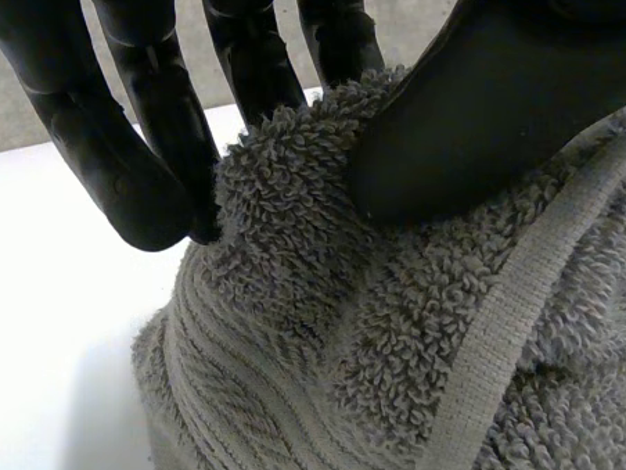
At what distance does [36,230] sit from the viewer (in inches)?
14.87

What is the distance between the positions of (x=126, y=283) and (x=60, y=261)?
0.064 m

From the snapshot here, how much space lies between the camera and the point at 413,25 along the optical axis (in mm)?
643

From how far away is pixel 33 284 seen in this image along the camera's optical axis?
307 millimetres

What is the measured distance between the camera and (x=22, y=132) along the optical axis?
586mm

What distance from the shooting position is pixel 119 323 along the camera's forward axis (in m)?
0.262

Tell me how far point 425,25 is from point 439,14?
0.067 ft

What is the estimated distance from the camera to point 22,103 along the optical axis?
1.884ft

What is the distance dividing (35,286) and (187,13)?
379 millimetres

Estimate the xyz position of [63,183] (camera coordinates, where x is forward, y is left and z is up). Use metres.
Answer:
(0.463, 0.214, 0.044)

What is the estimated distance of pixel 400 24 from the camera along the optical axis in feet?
2.096

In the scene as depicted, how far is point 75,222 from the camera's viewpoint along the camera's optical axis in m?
0.384

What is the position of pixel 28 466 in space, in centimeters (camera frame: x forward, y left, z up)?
(18.8, 10.1, -8.2)
